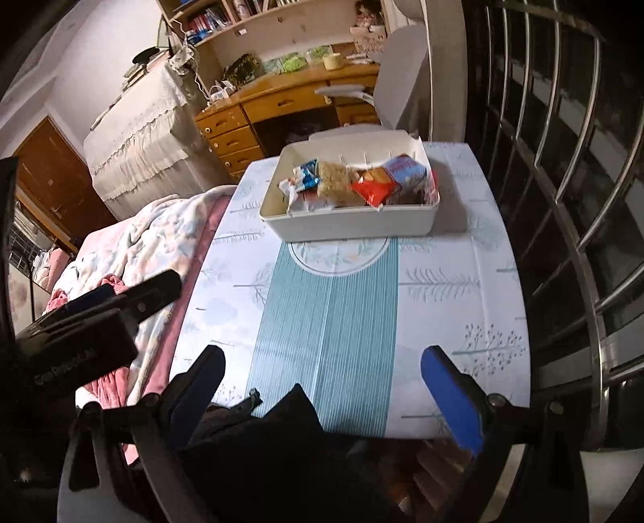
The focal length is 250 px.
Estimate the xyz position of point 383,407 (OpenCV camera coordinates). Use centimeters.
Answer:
(8.8, 18.8, 31.2)

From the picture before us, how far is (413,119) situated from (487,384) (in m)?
0.74

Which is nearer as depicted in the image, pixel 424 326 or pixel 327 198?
pixel 424 326

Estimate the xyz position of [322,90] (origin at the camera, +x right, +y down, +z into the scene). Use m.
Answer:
(-0.003, -0.868, 0.912)

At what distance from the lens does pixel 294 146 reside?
0.54 meters

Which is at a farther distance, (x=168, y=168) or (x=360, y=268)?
(x=168, y=168)

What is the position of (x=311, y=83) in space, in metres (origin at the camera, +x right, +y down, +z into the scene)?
(-0.054, -0.946, 0.930)

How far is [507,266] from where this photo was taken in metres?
0.35

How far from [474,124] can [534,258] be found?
595 millimetres

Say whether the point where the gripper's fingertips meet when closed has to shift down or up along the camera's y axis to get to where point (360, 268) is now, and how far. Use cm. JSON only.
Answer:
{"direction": "up", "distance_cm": 5.2}

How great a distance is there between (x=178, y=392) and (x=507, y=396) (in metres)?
0.41

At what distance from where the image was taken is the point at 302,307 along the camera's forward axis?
16.67 inches

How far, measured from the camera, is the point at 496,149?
1.861 feet

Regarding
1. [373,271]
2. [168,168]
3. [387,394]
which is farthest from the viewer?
[168,168]

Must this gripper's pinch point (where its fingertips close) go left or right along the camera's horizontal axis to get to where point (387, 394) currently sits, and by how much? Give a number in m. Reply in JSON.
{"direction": "right", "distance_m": 0.092}

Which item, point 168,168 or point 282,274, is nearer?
point 282,274

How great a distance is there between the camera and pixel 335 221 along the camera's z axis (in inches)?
16.40

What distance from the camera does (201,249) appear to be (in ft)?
2.57

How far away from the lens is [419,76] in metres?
0.46

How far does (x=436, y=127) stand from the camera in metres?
0.58

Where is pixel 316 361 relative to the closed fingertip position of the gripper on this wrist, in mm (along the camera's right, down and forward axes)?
(-11, 95, 242)

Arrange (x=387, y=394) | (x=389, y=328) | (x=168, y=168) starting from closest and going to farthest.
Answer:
(x=387, y=394) → (x=389, y=328) → (x=168, y=168)

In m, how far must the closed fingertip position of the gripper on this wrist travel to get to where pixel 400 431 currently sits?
0.27

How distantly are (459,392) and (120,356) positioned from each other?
129mm

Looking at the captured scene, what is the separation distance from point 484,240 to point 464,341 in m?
0.20

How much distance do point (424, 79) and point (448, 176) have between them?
30.2 cm

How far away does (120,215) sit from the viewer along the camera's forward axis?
1.85m
